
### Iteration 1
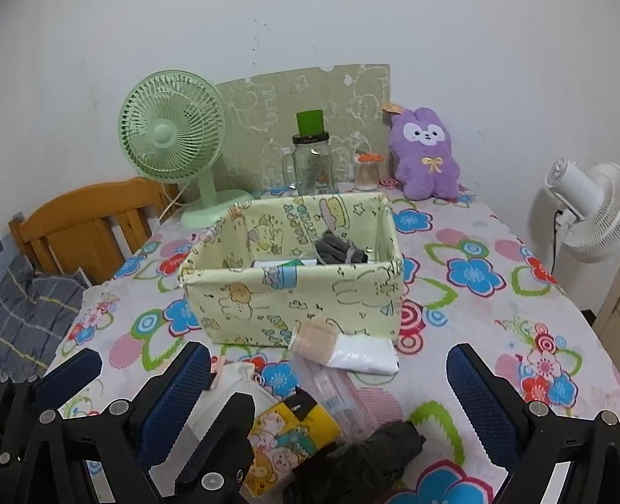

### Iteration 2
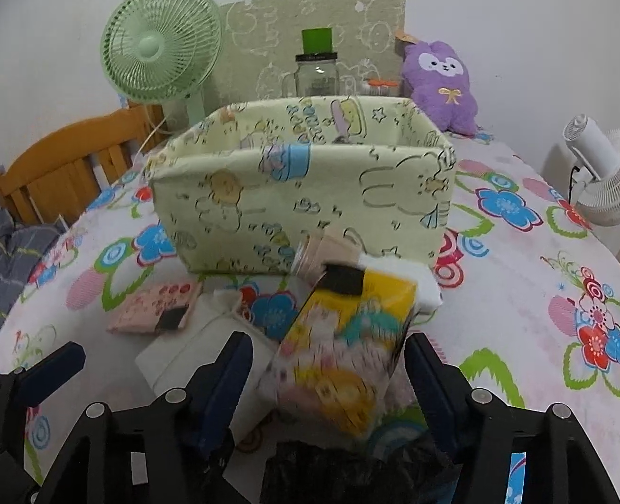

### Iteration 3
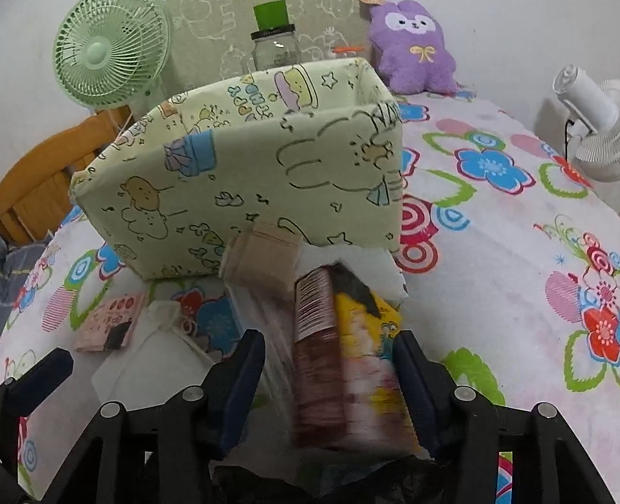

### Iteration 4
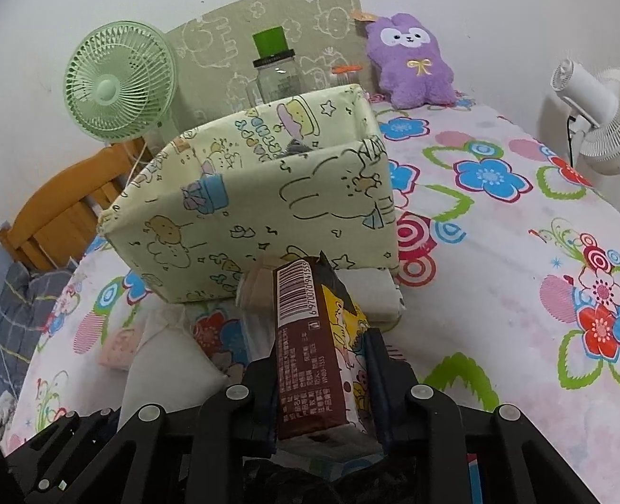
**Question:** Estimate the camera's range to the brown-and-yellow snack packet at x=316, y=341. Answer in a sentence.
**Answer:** It's about 3.4 inches away.

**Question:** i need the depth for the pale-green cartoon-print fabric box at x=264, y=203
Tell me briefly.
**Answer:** Somewhere near 6.0 inches.

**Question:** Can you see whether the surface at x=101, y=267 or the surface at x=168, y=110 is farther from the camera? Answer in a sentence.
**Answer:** I think the surface at x=168, y=110.

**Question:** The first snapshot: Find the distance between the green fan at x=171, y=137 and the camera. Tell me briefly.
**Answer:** About 17.1 inches from the camera.

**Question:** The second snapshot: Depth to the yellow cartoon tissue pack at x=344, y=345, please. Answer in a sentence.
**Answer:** It's 4.1 inches away.

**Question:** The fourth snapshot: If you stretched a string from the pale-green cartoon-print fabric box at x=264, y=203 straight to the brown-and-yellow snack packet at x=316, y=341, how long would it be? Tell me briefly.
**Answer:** approx 3.5 inches

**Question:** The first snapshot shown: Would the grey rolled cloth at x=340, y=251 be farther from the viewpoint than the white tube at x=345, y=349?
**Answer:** Yes.

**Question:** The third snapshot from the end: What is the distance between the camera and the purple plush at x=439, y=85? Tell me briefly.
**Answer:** Approximately 16.7 inches.

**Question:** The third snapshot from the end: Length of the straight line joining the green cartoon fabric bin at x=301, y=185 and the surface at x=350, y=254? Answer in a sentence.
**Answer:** It's about 1.9 inches.

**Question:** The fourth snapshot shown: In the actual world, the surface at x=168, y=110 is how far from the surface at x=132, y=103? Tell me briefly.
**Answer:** 4.4 inches

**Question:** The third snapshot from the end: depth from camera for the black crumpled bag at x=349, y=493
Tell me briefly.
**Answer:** 3.1 inches or so.

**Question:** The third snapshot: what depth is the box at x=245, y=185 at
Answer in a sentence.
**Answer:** The camera is 5.4 inches from the box at x=245, y=185.

